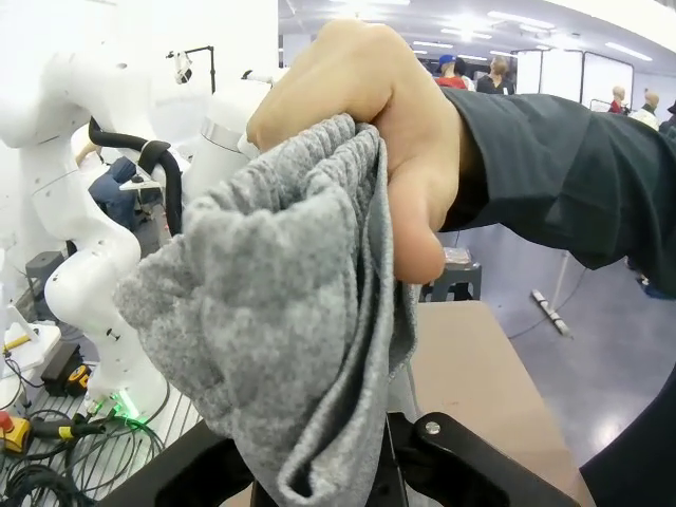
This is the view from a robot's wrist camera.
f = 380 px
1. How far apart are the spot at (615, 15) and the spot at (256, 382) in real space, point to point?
About 4.979 m.
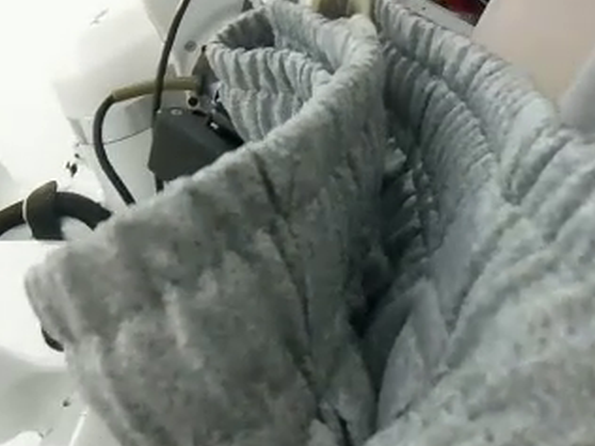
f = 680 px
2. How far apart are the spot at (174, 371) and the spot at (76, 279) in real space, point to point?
About 0.017 m.
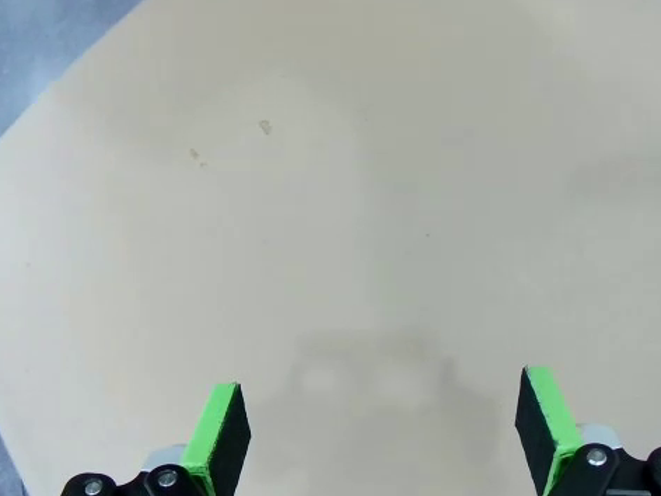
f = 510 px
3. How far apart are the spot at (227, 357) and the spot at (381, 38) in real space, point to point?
About 0.248 m.
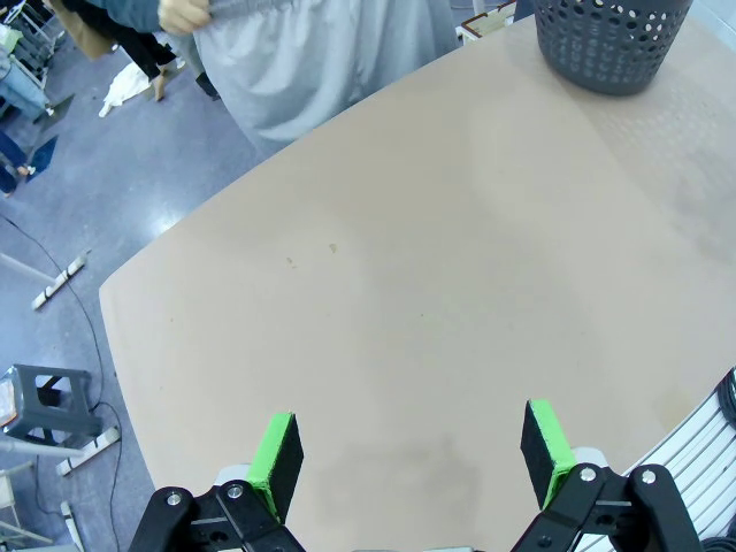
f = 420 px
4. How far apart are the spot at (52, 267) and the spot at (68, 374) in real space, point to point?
About 0.793 m.
